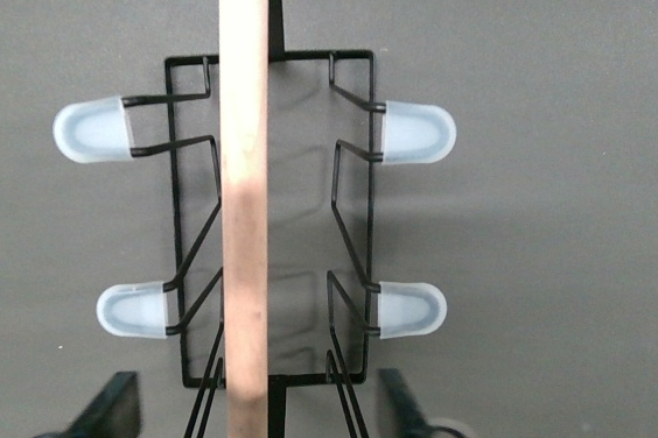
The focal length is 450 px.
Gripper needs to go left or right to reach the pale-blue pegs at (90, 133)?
Left.
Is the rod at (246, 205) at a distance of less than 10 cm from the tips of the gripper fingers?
Yes.
